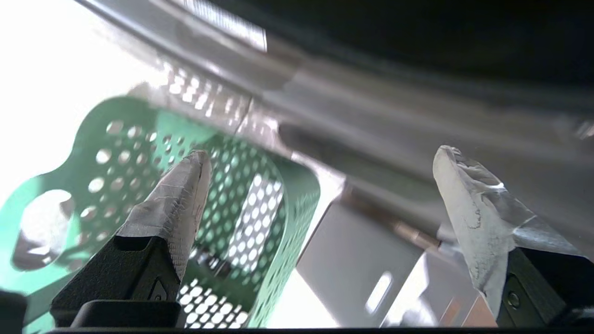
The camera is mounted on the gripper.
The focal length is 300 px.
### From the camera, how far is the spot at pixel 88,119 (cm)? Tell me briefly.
Relative to the camera, the spot at pixel 88,119 sits at a depth of 35.0 cm.

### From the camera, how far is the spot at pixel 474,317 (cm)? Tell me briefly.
Relative to the camera, the spot at pixel 474,317 sits at a depth of 72.5 cm.

